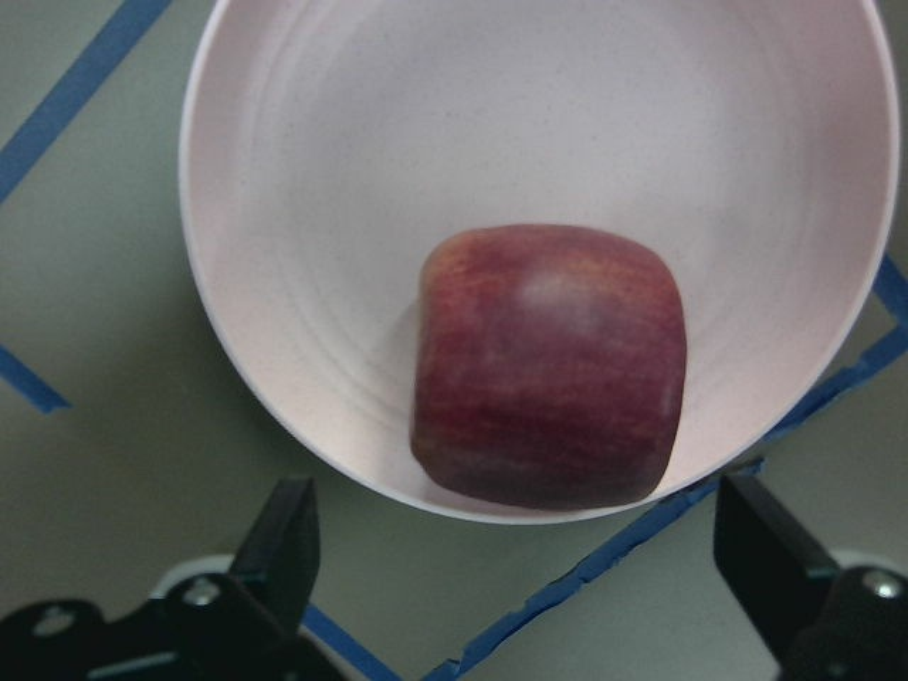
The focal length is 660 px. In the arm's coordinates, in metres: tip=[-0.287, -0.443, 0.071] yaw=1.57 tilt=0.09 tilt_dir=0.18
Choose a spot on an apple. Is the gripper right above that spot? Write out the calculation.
Apple: at (554, 358)
Spot straight below the gripper: (513, 497)
Offset right in the image ≈ 0.009 m
Offset up in the image ≈ 0.035 m
Image right, in the arm's axes = (cos(yaw), sin(yaw)) = (cos(1.57), sin(1.57)) = (0.001, 1.000)
Image up, in the arm's axes = (-sin(yaw), cos(yaw)) = (-1.000, 0.001)
Move = offset right × image right + offset up × image up = 0.009 × (0.001, 1.000) + 0.035 × (-1.000, 0.001) = (-0.035, 0.009) m
New position = tip + move = (-0.287, -0.443) + (-0.035, 0.009) = (-0.322, -0.434) m
Length of the move = √((-0.035)² + 0.009²) = 0.036 m
Lined up (within 0.02 m)? 0.036 ≥ 0.02, so no
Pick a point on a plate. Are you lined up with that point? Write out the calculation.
Plate: at (720, 134)
Spot straight below the gripper: (513, 497)
Offset right in the image ≈ 0.066 m
Offset up in the image ≈ 0.082 m
Image right, in the arm's axes = (cos(yaw), sin(yaw)) = (cos(1.57), sin(1.57)) = (0.001, 1.000)
Image up, in the arm's axes = (-sin(yaw), cos(yaw)) = (-1.000, 0.001)
Move = offset right × image right + offset up × image up = 0.066 × (0.001, 1.000) + 0.082 × (-1.000, 0.001) = (-0.082, 0.066) m
New position = tip + move = (-0.287, -0.443) + (-0.082, 0.066) = (-0.369, -0.377) m
Length of the move = √((-0.082)² + 0.066²) = 0.105 m
Lined up (within 0.02 m)? 0.105 ≥ 0.02, so no
